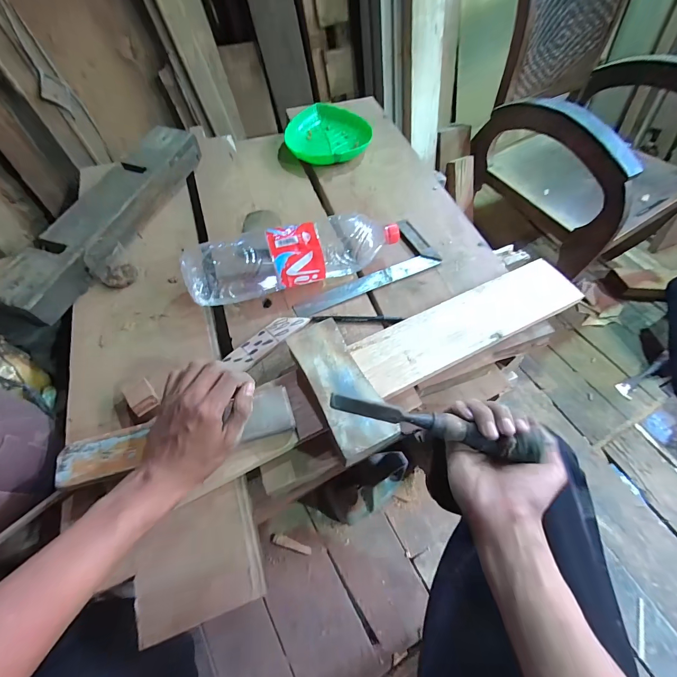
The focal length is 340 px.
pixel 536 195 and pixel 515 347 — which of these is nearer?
pixel 515 347

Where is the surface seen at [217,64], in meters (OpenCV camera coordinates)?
(-0.275, -0.624, 0.767)

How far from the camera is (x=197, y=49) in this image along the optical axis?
2.353 ft

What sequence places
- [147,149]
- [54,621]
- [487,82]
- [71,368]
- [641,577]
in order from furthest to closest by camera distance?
[487,82]
[641,577]
[147,149]
[71,368]
[54,621]

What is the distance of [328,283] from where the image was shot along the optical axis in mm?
533

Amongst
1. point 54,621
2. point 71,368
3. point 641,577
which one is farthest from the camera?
point 641,577

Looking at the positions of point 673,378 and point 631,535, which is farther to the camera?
point 673,378

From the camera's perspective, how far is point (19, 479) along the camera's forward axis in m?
0.389

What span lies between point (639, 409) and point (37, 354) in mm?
1585

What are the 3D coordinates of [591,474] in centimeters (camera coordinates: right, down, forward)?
(76.6, 41.2, 101.9)

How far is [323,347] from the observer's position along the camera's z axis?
402mm

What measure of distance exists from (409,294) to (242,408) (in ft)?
0.999

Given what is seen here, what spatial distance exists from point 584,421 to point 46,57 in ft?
5.311

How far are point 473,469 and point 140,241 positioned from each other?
1.979 ft

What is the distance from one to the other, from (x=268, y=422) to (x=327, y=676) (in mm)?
838

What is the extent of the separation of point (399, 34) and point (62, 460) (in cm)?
111.4

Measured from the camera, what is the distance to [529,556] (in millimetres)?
268

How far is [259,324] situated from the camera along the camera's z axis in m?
0.494

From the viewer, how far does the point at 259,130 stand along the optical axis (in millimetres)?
988

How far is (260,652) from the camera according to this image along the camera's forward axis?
0.827m

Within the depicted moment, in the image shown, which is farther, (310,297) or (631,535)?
(631,535)

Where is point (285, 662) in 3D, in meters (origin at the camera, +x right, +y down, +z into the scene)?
(-0.128, 0.787, 0.817)

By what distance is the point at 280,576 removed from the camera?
90.1 cm
